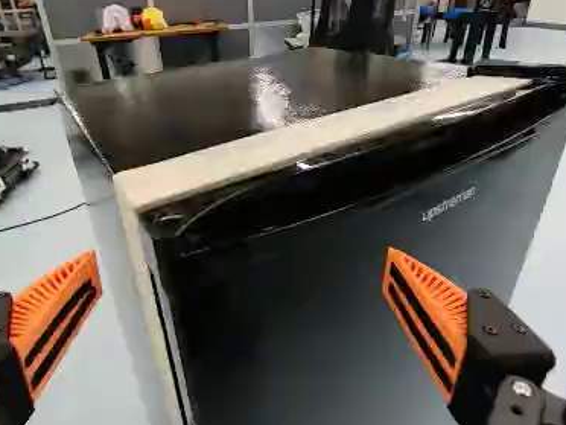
### Depth estimate for pixel 350,93, please. A rough figure will do.
36 cm

### Where along the depth axis is pixel 2,367, counting from the camera? A rough figure will do.
11 cm

### Which is nearer to us in this shot, pixel 175,246 or pixel 165,104?
pixel 175,246

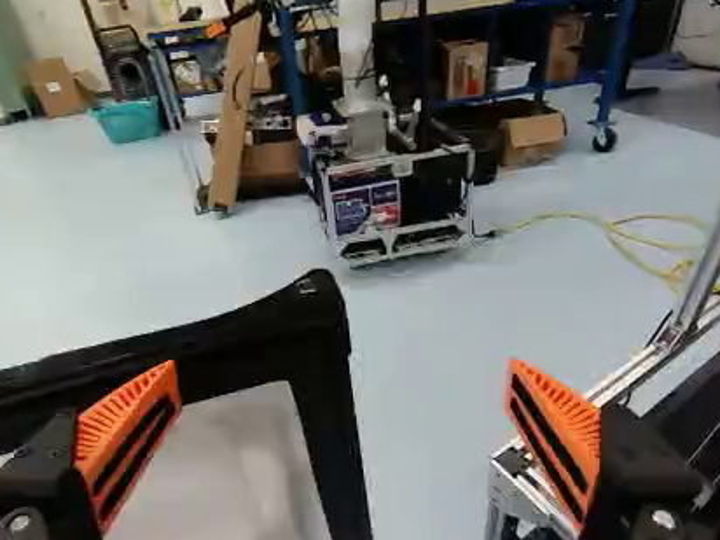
### Depth estimate for pixel 317,156, please. A rough figure will do.
154 cm

### Where along the depth axis is pixel 266,210, counting from the camera? A rough figure will do.
228 cm

### Which is nearer to us in this shot, pixel 137,236 or pixel 156,158?
pixel 137,236

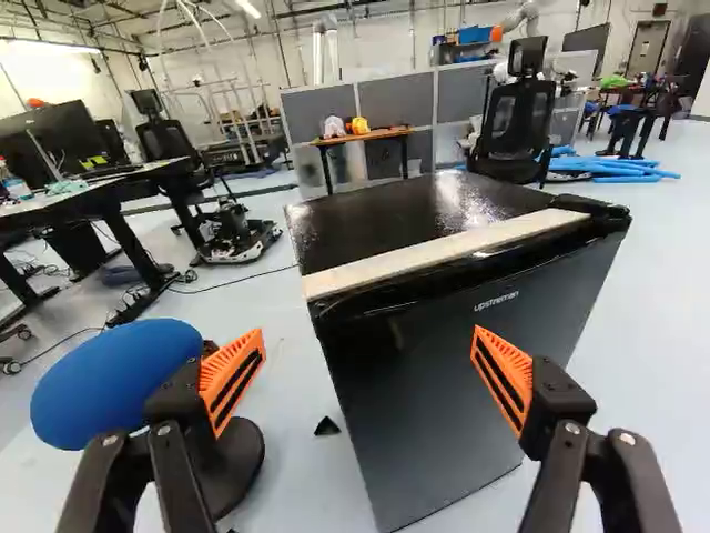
### Depth estimate for pixel 611,97, please. A rough figure will do.
409 cm

### Where along the depth axis is pixel 634,259, counting from the camera? A rough figure will do.
156 cm

### Which is nearer to us in this shot, pixel 487,170 or pixel 606,154?
pixel 487,170

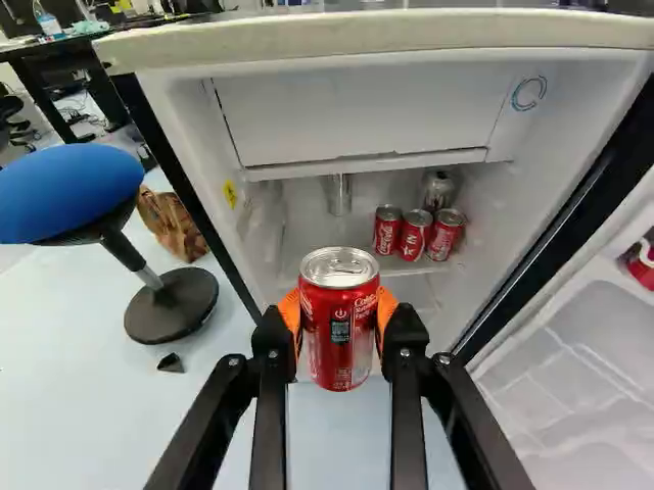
### Depth estimate for pixel 226,221, please. A rough figure will do.
29 cm

### Where along the depth axis is pixel 250,180, counting from the camera? A rough figure will do.
34 cm

### Which is nearer to us in this shot, pixel 494,15 or pixel 575,322?
pixel 494,15

